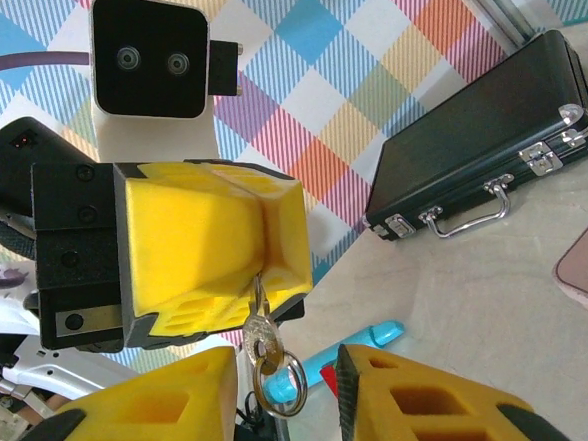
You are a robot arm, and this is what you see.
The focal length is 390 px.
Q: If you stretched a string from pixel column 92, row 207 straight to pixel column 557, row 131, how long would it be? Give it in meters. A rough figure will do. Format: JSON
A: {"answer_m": 0.44}
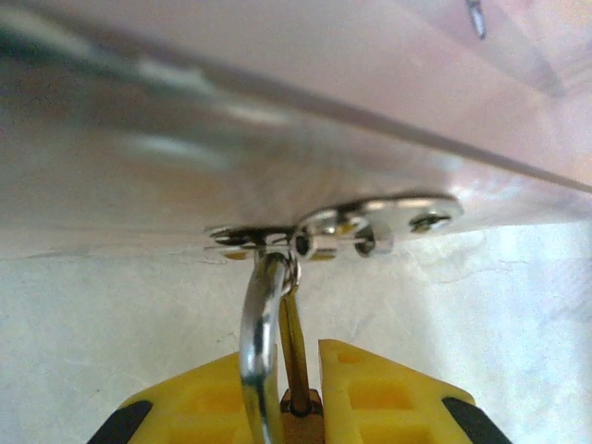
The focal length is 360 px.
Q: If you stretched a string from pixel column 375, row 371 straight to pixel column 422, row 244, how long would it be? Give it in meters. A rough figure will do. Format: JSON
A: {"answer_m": 0.14}
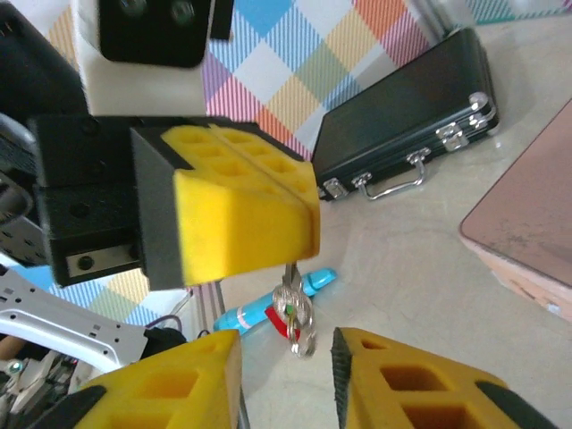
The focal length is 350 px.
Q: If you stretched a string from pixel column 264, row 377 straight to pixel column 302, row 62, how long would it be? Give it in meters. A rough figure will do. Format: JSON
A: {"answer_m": 0.59}
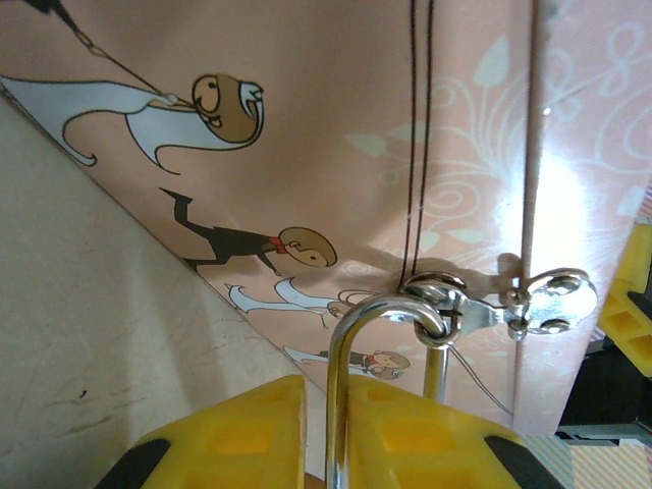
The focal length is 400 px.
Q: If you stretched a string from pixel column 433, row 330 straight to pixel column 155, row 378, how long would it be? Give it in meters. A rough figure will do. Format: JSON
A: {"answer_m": 0.06}
